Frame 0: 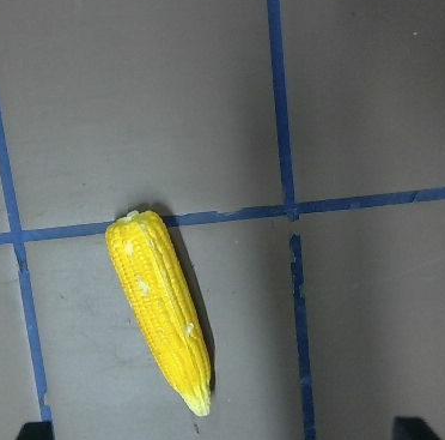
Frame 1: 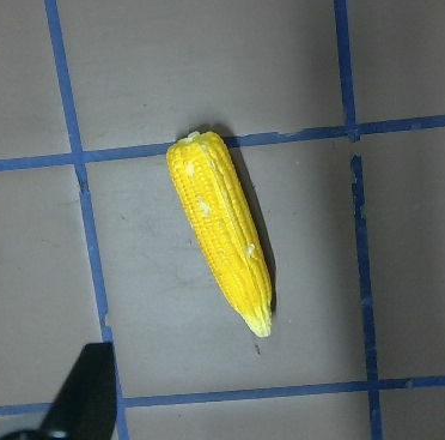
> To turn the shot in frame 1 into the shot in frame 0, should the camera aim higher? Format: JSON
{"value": "yes"}
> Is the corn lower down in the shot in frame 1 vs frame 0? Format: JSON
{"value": "no"}
